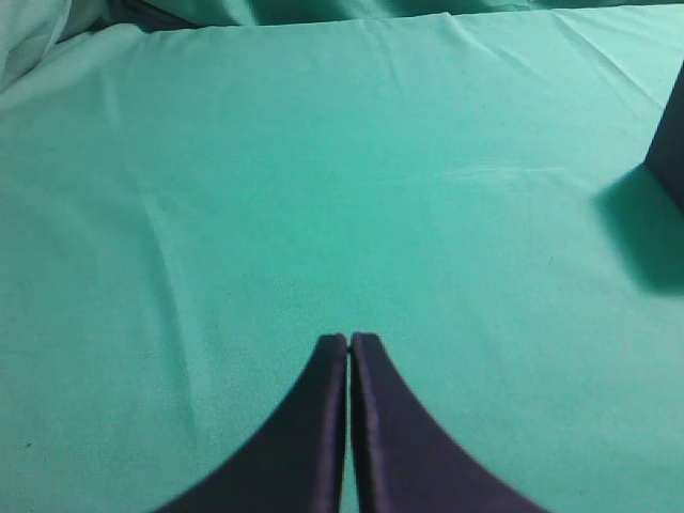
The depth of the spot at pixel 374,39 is 22.1 inches.
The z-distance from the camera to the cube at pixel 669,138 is 14.0 inches.
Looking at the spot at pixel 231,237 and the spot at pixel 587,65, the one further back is the spot at pixel 587,65.
